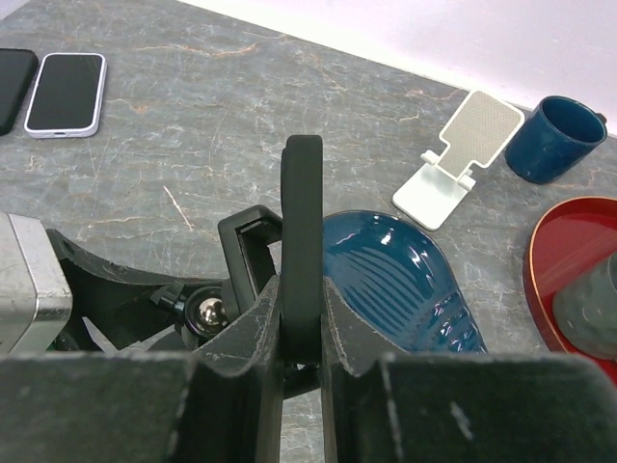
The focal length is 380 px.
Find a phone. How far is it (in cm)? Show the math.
Location: (301, 222)
Opposite edges: (301, 135), (301, 362)
Size in pixels = 362 - 135 = 227 px
Physical size: about 7.3 cm
Distance from the camera = focal length * physical size / size in pixels = 380 * 7.3 / 227 = 12.2 cm
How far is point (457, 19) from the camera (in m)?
0.574
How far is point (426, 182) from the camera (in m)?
0.479
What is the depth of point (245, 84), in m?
0.541
